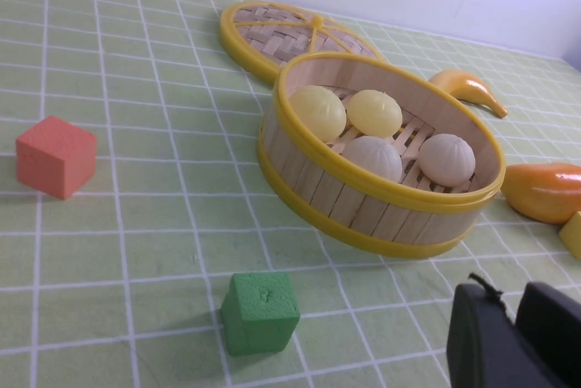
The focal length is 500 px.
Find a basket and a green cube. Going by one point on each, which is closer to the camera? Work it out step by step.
Basket: pixel (407, 219), depth ≈ 37.4 cm
Green cube: pixel (260, 314), depth ≈ 27.3 cm
Compare the depths: 27.3 < 37.4
Closer to the camera: green cube
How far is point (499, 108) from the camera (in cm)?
71.2
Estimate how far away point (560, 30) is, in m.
1.052
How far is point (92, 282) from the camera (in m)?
0.290
